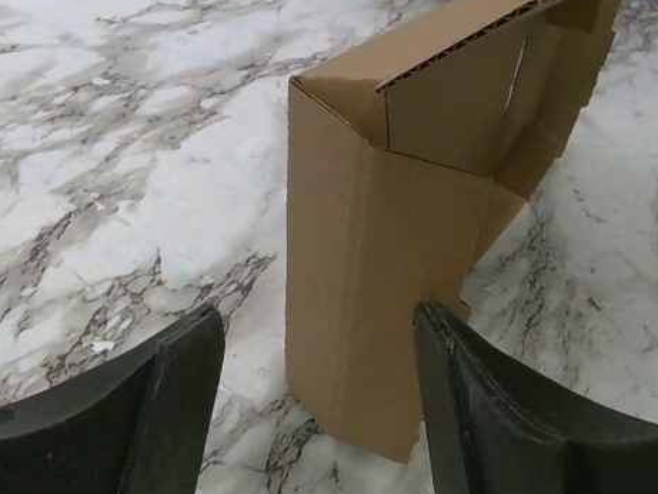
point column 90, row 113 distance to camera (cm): 34.7
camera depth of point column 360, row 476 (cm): 21.9
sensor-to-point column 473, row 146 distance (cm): 28.3
